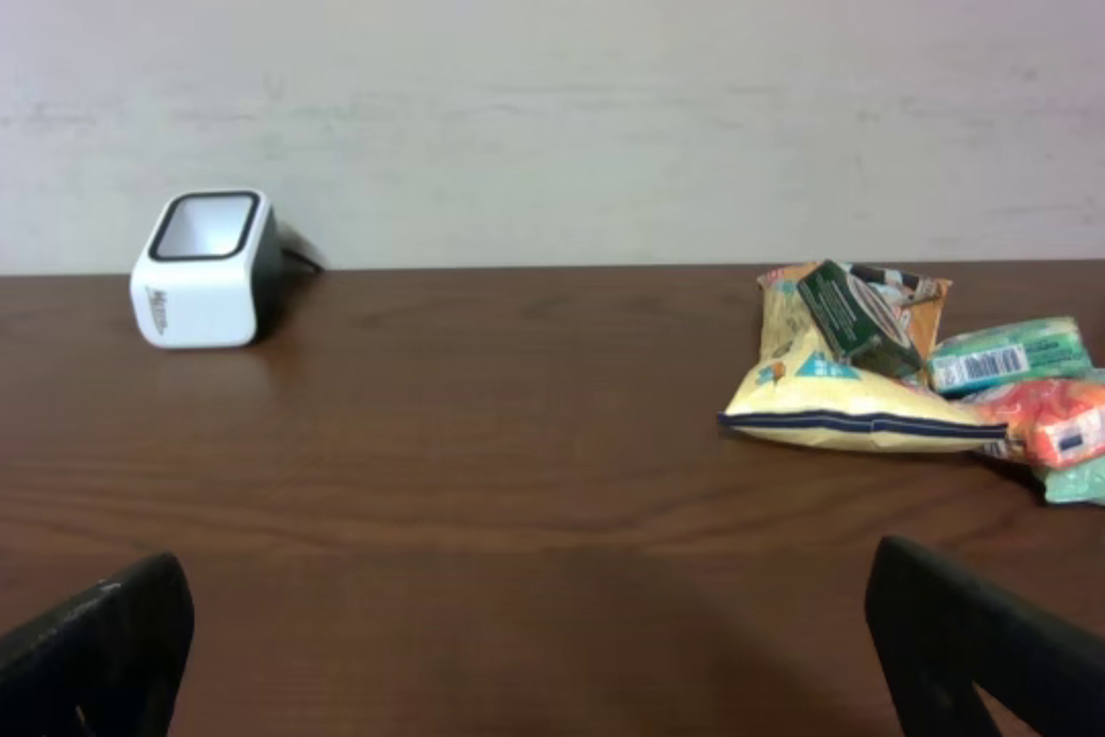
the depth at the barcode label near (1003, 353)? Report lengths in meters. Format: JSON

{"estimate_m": 0.403}

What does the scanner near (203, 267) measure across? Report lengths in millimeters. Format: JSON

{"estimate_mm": 108}

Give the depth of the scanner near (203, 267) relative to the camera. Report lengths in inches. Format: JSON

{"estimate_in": 18.9}

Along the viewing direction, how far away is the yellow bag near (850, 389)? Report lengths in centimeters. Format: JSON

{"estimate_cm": 36.0}

